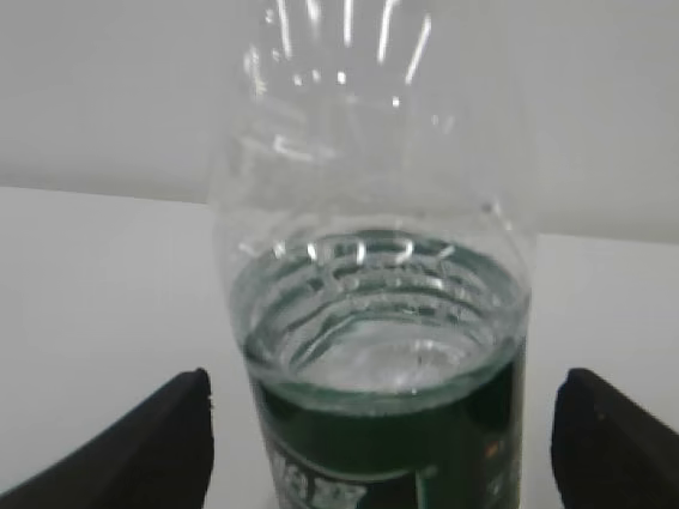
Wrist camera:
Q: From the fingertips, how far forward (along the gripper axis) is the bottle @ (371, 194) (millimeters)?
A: roughly 223 mm
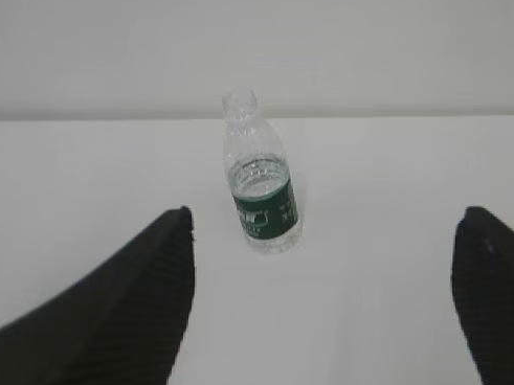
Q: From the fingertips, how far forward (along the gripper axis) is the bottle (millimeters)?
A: roughly 310 mm
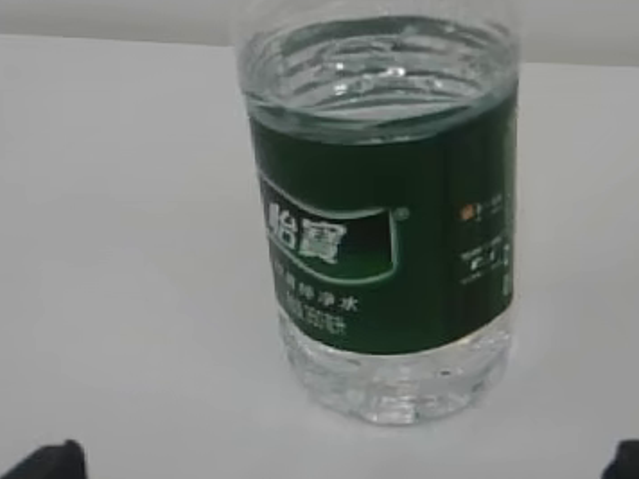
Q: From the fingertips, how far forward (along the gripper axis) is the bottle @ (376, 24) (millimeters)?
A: roughly 75 mm
